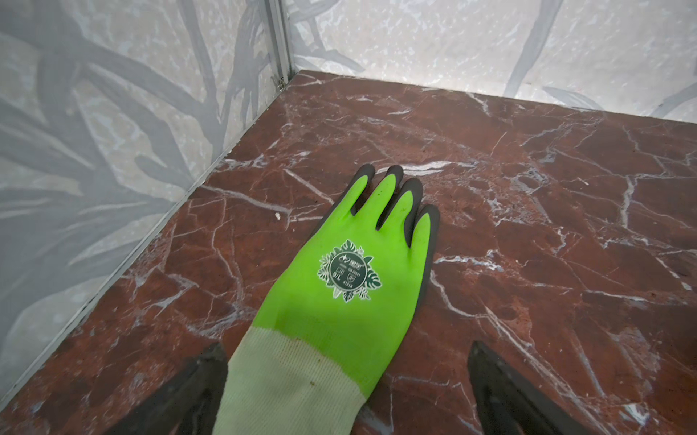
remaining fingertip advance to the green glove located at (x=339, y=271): 8.5 cm
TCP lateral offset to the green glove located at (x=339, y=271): left 0.4 cm
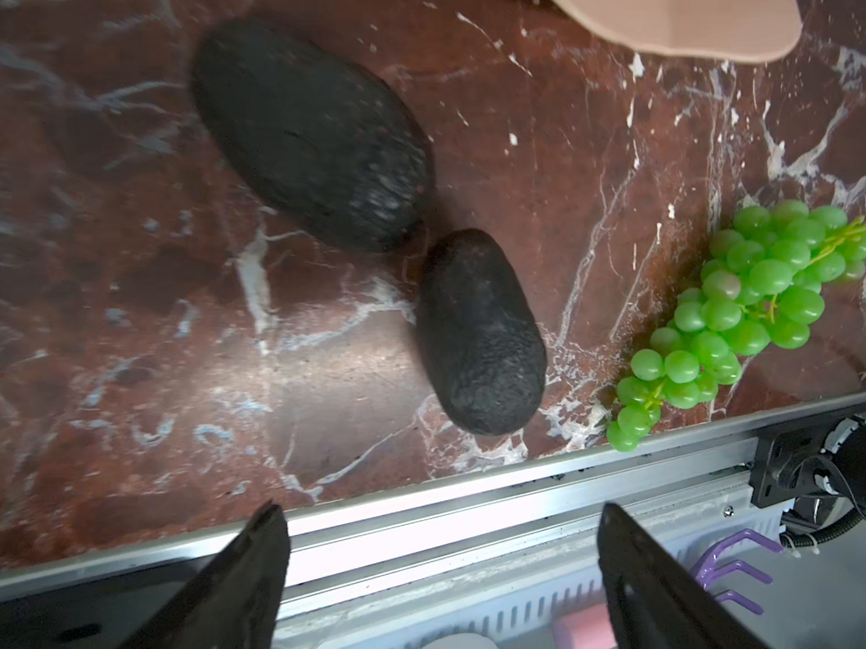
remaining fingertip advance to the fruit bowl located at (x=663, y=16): 13.3 cm
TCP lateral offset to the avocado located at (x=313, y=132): left 3.7 cm
